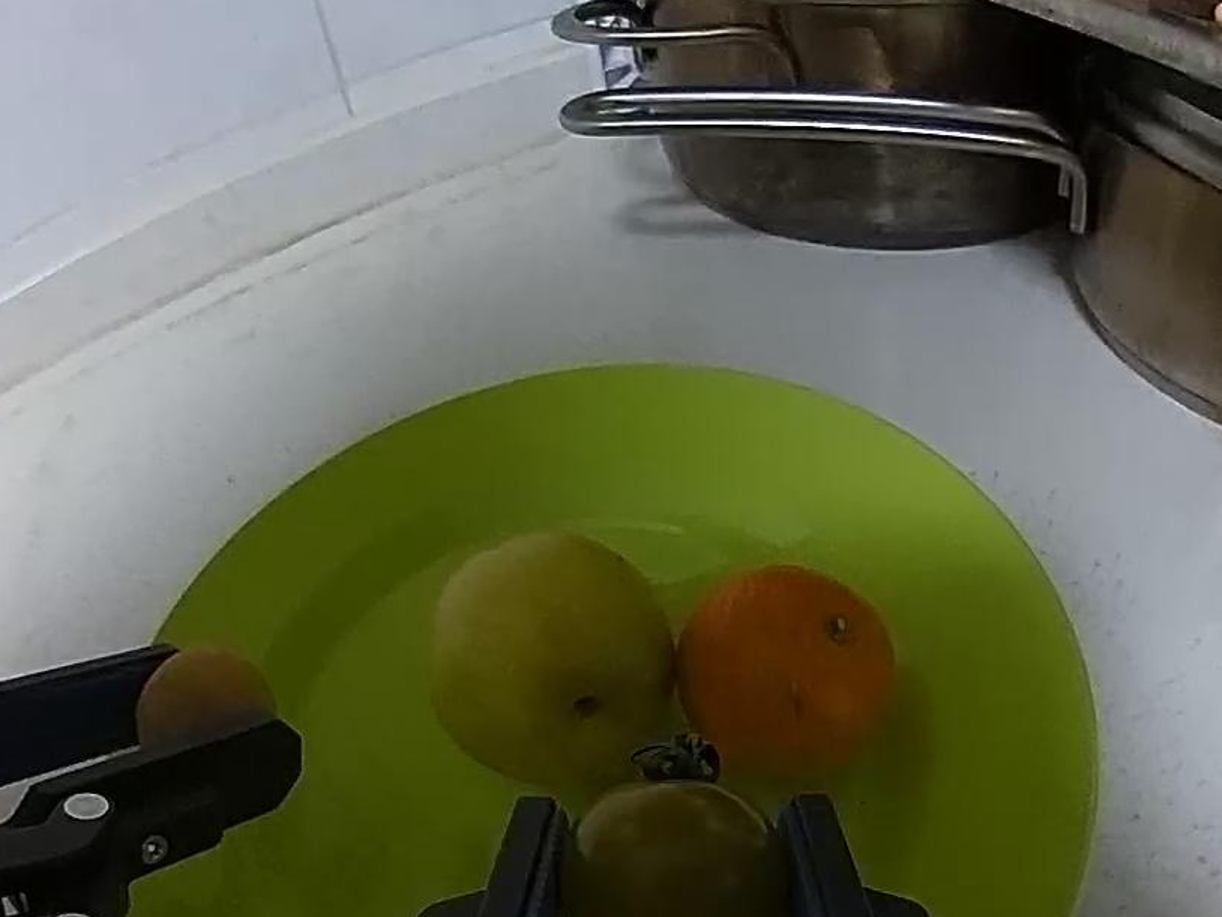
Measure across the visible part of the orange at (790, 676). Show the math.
Real size ≈ 4.2 cm
Edge pixels: (719, 584), (856, 761)
Size in pixels = √((856 - 719)² + (761 - 584)²) = 224 px
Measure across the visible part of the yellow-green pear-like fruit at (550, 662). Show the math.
Real size ≈ 4.9 cm
Edge pixels: (465, 754), (638, 570)
Size in pixels = √((638 - 465)² + (754 - 570)²) = 253 px
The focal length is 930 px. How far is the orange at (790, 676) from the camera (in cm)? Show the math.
Distance = focal length × real size / size in pixels = 930 × 4.2 / 224 = 17.4 cm
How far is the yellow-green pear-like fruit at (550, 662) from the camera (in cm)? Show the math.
Distance = focal length × real size / size in pixels = 930 × 4.9 / 253 = 18.0 cm
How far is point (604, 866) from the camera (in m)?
0.104
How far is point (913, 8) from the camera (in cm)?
24.5
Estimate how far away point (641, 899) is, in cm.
10.1
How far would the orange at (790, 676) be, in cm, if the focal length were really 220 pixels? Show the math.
Distance = focal length × real size / size in pixels = 220 × 4.2 / 224 = 4.1 cm
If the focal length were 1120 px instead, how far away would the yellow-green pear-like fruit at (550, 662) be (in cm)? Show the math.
Distance = focal length × real size / size in pixels = 1120 × 4.9 / 253 = 21.7 cm
